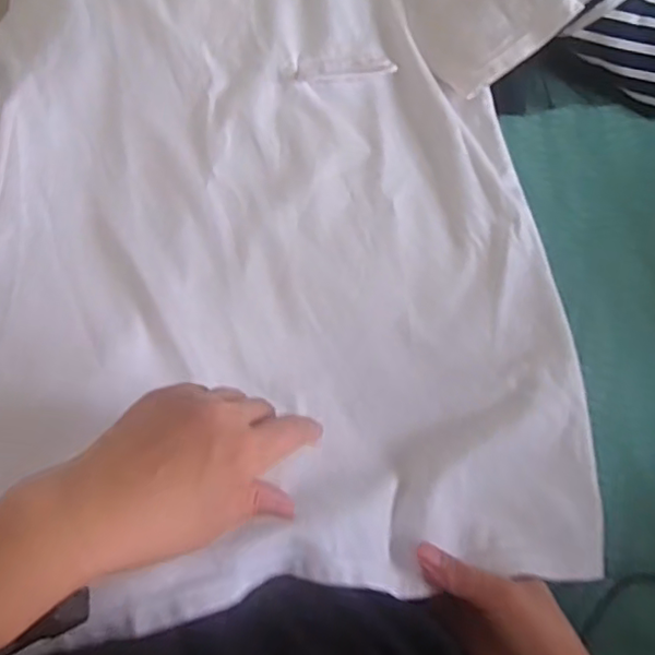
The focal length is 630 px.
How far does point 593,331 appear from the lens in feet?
1.650

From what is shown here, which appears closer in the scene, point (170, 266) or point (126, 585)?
point (126, 585)

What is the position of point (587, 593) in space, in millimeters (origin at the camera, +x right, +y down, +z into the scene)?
(174, 171, 492)

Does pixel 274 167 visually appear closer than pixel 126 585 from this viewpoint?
No

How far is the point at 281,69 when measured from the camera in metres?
0.497

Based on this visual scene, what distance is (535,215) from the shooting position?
0.516 metres

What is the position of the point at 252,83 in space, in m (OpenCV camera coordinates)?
(-0.064, -0.207, 0.495)

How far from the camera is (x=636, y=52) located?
1.570 ft

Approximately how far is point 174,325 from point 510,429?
25.3 cm

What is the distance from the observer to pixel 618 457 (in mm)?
496

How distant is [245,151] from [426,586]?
33.1 centimetres

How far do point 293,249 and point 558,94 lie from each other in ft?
0.848

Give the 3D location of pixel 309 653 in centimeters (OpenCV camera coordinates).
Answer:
(-1.2, 16.0, 36.8)

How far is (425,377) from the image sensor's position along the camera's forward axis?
49.0cm

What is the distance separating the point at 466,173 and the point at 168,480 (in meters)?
0.323

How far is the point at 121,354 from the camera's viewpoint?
46.6 centimetres

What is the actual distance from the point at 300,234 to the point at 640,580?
1.114 feet

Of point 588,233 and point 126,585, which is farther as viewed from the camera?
point 588,233

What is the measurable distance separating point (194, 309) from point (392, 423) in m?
0.168

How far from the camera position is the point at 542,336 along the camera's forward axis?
48.9cm

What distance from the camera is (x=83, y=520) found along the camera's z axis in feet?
0.964
